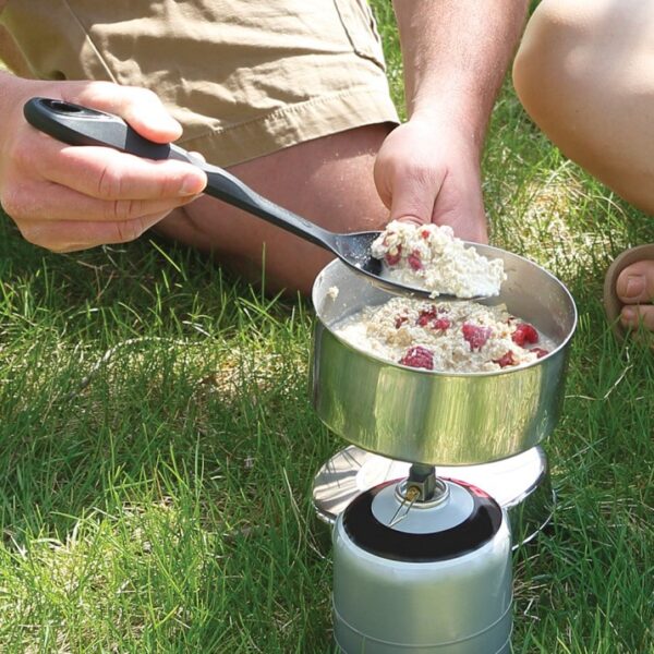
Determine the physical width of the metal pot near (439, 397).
14.5 centimeters
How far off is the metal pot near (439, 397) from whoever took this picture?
108.2 centimeters
